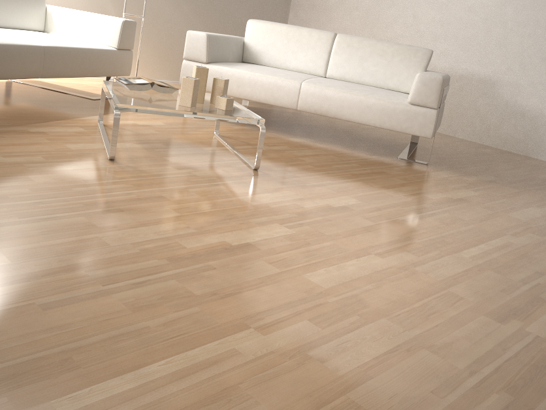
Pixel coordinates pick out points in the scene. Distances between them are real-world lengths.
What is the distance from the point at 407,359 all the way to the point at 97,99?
3.21 metres

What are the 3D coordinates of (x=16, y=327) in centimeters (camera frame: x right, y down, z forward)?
(-52, 24, 122)

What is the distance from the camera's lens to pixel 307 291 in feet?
5.25

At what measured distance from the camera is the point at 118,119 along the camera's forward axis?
2.47 metres

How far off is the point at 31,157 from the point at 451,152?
3036 mm

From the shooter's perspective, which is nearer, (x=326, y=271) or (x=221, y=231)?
(x=326, y=271)

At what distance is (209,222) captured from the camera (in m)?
1.98

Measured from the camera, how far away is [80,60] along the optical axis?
11.3ft

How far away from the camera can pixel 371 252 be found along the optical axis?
197cm

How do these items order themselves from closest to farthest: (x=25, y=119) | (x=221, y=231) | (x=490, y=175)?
(x=221, y=231), (x=25, y=119), (x=490, y=175)

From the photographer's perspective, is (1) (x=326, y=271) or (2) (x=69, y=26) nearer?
(1) (x=326, y=271)

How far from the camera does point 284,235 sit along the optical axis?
1981 mm

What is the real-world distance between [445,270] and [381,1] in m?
4.35

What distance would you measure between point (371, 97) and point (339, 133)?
2.59 ft

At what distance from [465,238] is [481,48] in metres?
3.24

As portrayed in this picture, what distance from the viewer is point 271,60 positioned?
170 inches

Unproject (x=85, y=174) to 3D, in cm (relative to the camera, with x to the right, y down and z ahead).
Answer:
(-73, -12, 228)

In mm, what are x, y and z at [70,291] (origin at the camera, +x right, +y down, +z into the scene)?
(-472, 198, 1392)

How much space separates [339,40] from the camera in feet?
13.7

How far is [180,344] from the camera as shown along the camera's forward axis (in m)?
1.26

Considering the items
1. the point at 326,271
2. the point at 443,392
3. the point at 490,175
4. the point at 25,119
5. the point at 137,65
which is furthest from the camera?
the point at 137,65

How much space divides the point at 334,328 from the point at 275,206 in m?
0.90

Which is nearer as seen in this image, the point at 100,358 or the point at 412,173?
the point at 100,358
